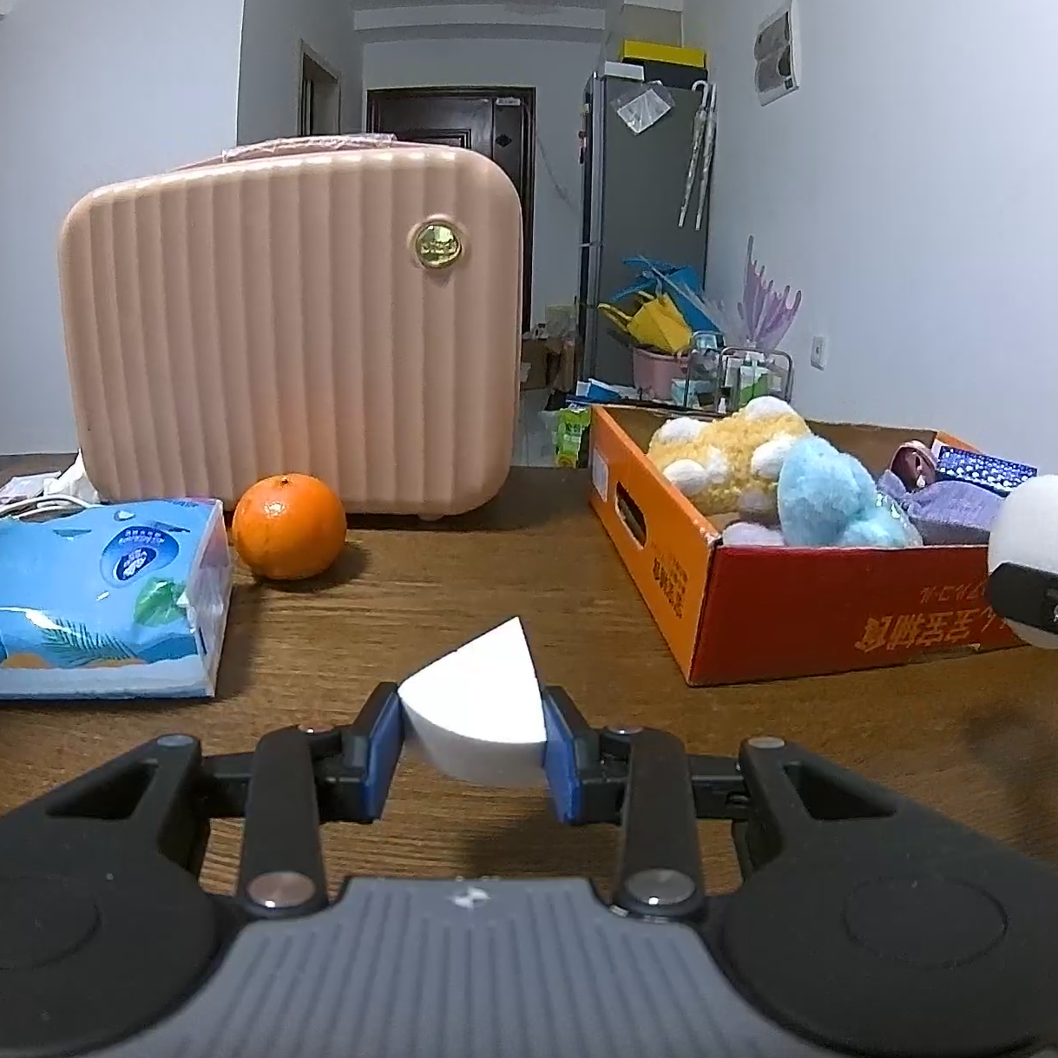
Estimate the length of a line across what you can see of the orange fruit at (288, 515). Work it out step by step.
Actual size ≈ 5.8 cm
Opposite edges: (288, 474), (288, 581)
Apparent size = 581 - 474 = 107 px
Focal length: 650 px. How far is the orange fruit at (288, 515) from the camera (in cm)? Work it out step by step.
Distance = focal length · actual size / apparent size = 650 · 5.8 / 107 = 35.2 cm
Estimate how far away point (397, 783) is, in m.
0.219
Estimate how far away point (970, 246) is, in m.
0.881
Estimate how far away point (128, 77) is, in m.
1.886
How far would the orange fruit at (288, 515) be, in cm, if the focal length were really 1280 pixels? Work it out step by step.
Distance = focal length · actual size / apparent size = 1280 · 5.8 / 107 = 69.4 cm
